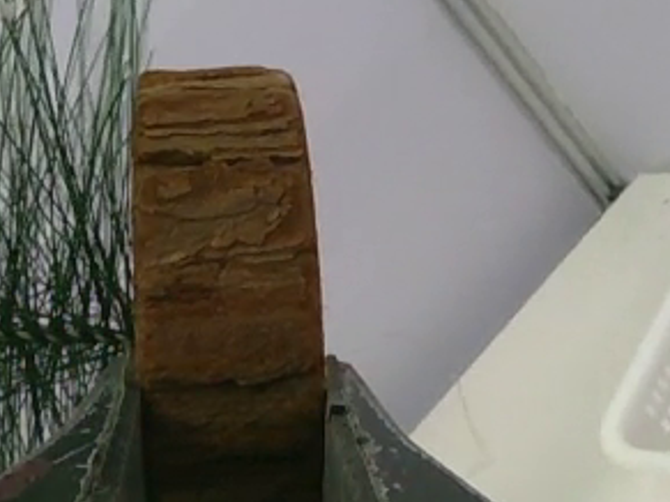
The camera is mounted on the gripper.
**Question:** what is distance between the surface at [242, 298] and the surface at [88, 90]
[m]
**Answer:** About 0.060m

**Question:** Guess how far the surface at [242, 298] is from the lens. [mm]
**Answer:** About 125mm

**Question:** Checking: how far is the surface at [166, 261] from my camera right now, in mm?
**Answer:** About 124mm

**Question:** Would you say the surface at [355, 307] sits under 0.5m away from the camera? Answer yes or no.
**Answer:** No

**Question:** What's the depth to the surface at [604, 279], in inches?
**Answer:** About 34.9in

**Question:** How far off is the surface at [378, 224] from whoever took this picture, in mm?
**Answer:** About 967mm

